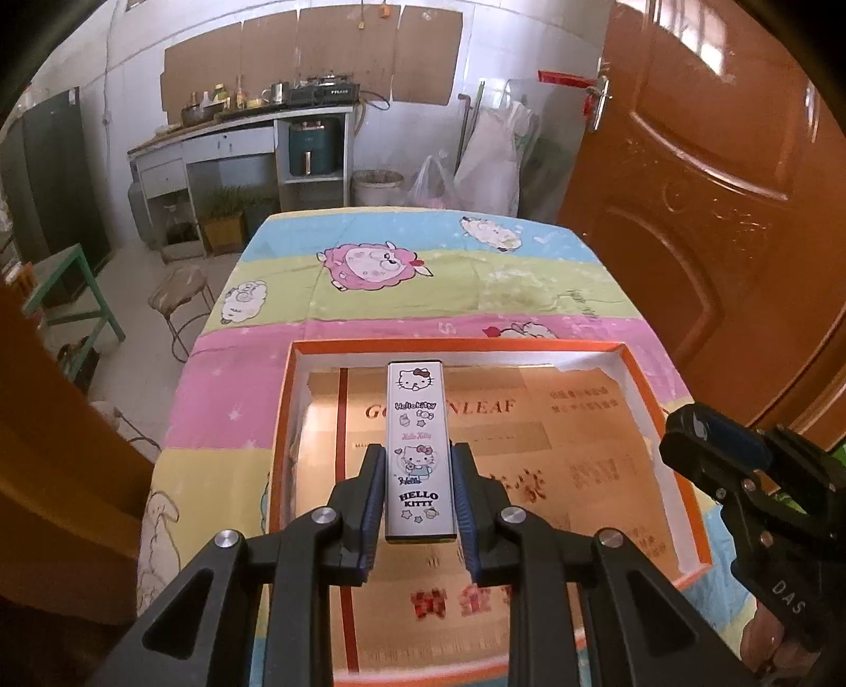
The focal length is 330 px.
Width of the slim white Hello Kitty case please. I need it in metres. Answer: Maybe 0.024 m.
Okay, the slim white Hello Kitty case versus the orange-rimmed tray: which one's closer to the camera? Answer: Looks like the slim white Hello Kitty case.
